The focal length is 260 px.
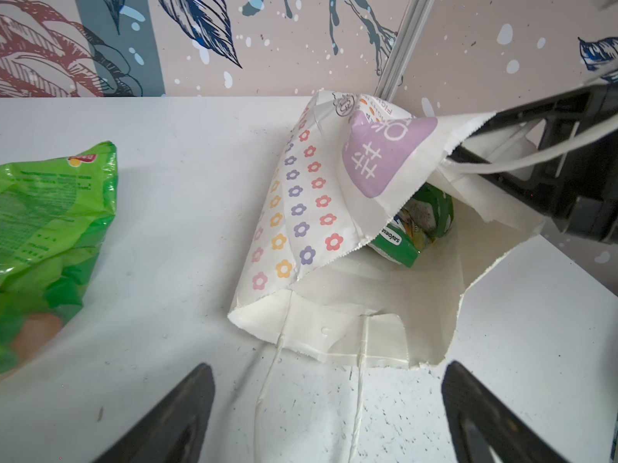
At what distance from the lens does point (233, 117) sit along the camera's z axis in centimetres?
47.8

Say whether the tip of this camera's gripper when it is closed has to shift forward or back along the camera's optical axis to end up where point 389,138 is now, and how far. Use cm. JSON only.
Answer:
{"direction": "forward", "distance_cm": 8.0}

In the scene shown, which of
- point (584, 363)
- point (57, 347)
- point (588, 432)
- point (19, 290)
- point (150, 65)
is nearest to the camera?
point (19, 290)

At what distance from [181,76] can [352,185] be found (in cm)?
44.0

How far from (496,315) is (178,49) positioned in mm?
620

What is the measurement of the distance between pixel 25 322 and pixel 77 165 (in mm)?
124

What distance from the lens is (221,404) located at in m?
0.209

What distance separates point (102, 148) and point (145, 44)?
0.294 meters

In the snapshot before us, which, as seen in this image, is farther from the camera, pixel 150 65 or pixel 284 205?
pixel 150 65

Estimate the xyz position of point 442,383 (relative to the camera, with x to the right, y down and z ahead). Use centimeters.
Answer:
(5.0, 5.3, 9.4)

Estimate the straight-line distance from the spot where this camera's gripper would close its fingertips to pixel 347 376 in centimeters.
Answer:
16.8

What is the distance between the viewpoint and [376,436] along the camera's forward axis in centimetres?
21.7

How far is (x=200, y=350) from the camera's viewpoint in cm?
22.9

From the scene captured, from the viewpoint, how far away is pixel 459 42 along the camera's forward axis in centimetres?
56.5

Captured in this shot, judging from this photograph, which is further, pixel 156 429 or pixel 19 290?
pixel 19 290

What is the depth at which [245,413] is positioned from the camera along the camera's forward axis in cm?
20.9

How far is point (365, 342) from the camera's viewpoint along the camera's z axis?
0.262 metres

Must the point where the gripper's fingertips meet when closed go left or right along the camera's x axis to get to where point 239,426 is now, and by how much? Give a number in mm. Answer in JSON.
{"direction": "left", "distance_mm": 58}

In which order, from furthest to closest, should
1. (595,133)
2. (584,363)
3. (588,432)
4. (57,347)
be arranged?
(584,363), (588,432), (57,347), (595,133)

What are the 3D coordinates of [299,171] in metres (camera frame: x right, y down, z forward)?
(-0.008, -0.054, 0.253)

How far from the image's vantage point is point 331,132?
0.842ft

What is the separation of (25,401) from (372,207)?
262mm

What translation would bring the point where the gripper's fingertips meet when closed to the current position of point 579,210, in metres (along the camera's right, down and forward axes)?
(0.125, -0.058, 0.021)

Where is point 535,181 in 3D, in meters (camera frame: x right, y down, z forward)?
(0.134, -0.027, 0.144)

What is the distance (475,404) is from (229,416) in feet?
0.626

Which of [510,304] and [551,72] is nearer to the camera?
[510,304]

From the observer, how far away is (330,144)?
9.79 inches
